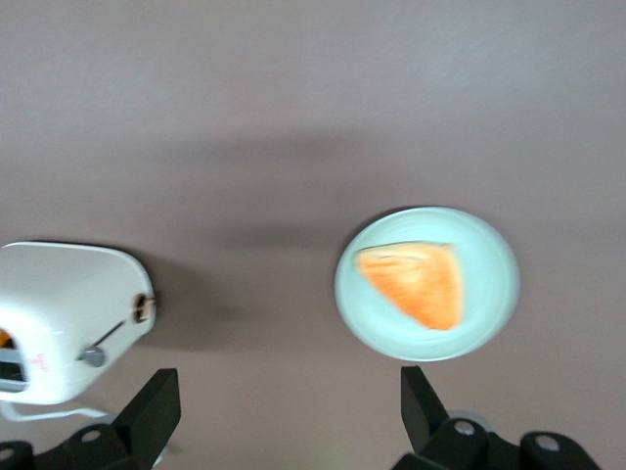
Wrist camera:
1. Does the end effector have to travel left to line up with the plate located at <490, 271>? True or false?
false
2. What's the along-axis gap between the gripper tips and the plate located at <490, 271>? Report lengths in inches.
11.1
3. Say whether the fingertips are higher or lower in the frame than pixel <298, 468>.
higher
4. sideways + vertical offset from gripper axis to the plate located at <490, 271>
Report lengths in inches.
8.3 right / 1.0 down
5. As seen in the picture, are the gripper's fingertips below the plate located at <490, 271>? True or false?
true
